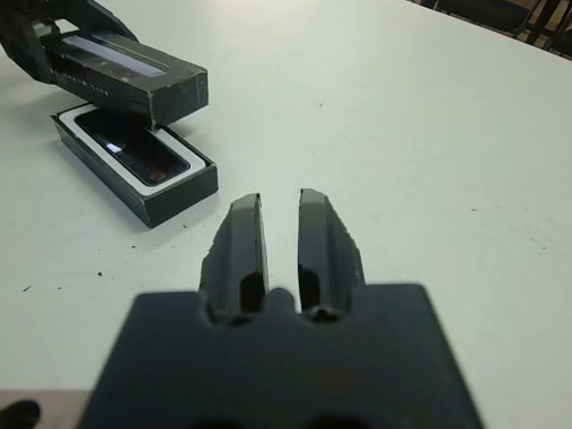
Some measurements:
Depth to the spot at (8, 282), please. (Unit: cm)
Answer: 15.9 centimetres
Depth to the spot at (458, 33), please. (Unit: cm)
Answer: 48.0 centimetres
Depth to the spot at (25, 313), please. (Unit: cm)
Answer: 15.1 centimetres
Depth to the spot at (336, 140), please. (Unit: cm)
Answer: 26.9 centimetres
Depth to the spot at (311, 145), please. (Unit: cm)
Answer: 26.1 centimetres
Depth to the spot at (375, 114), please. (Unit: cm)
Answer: 30.1 centimetres
